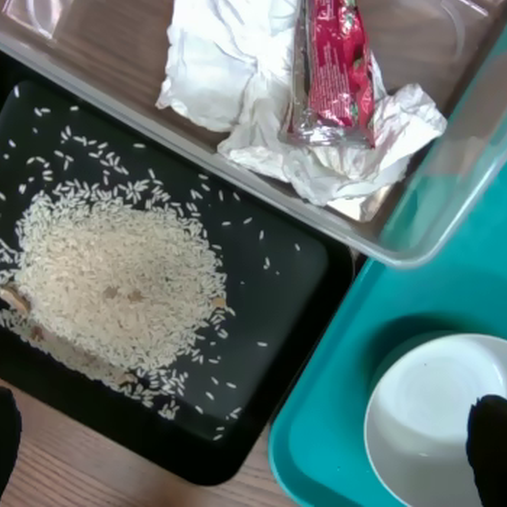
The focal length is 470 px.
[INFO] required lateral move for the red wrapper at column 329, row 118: right
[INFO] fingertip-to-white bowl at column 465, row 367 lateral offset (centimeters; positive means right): +15.1
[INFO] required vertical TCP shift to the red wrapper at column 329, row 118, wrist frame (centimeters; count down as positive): -2.3
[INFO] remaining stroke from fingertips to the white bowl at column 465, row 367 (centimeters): 18.3
